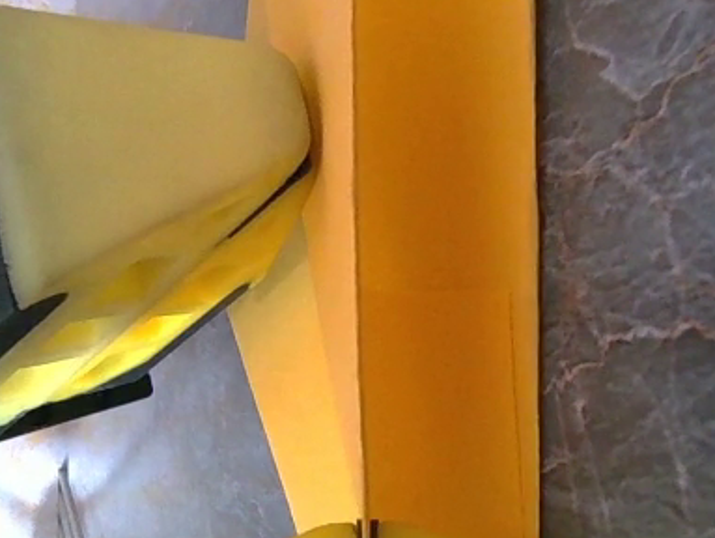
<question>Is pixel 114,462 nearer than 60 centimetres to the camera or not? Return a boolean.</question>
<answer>true</answer>
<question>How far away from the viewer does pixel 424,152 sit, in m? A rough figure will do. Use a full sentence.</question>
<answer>The camera sees pixel 424,152 at a depth of 0.09 metres.</answer>
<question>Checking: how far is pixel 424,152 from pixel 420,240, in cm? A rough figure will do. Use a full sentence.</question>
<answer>The 3D distance between pixel 424,152 and pixel 420,240 comes to 1 centimetre.</answer>
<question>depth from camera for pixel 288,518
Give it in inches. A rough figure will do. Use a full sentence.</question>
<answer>The camera sees pixel 288,518 at a depth of 6 inches.</answer>
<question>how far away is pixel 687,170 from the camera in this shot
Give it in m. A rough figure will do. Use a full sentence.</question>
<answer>Pixel 687,170 has a depth from the camera of 0.07 metres.</answer>
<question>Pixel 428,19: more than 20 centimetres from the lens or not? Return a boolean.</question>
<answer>false</answer>
